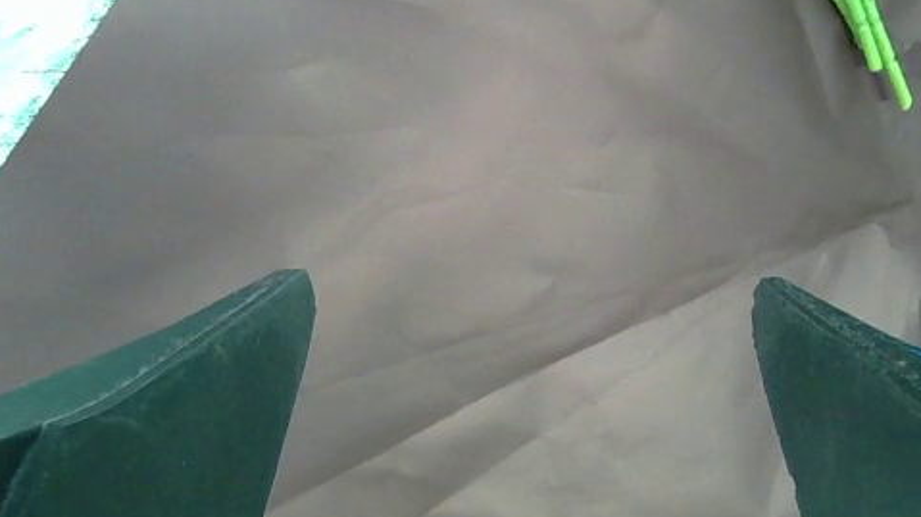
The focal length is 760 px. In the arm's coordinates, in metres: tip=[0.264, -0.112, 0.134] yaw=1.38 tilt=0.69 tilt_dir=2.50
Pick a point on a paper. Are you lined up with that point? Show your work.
Paper: pixel (472, 47)
Going straight down, the gripper lands at: (416, 167)
Gap right in the image ≈ 0.020 m
Gap up in the image ≈ 0.039 m
Image right, in the arm's axes = (cos(yaw), sin(yaw)) = (cos(1.38), sin(1.38)) = (0.190, 0.982)
Image up, in the arm's axes = (-sin(yaw), cos(yaw)) = (-0.982, 0.190)
Move = gap right × image right + gap up × image up = 0.020 × (0.190, 0.982) + 0.039 × (-0.982, 0.190) = (-0.034, 0.027) m
Target = tip + move = (0.264, -0.112) + (-0.034, 0.027) = (0.230, -0.085) m
Length of the move = √((-0.034)² + 0.027²) = 0.043 m
Lined up (within 0.02 m)? 0.043 ≥ 0.02, so no
